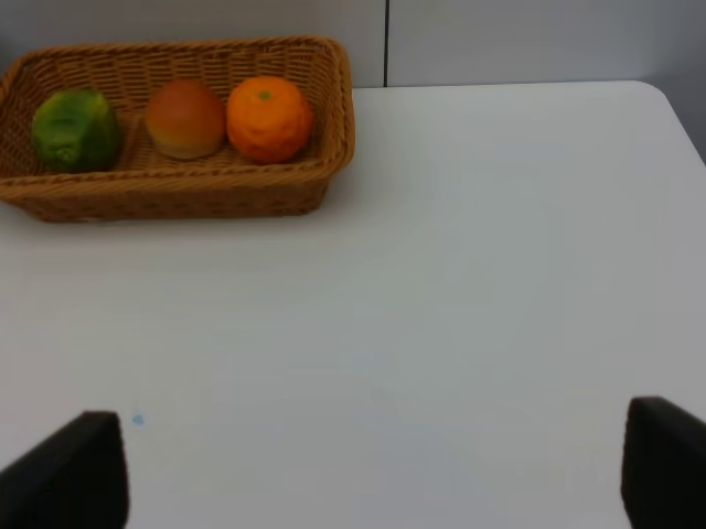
A straight line from the point at [71, 290] to the tan basket @ [166, 190] would be 107 mm long.
A straight line from the point at [391, 277] to the point at [235, 233] would be 136 mm long.
A straight line from the point at [281, 490] to the point at [440, 428] would be 105 mm long.
A straight line from the point at [234, 486] to the point at [488, 93] would be 470 mm long.
The photo places the point at [234, 486] at a depth of 397 mm.
The range from the camera to the point at [235, 233] is 547 mm.
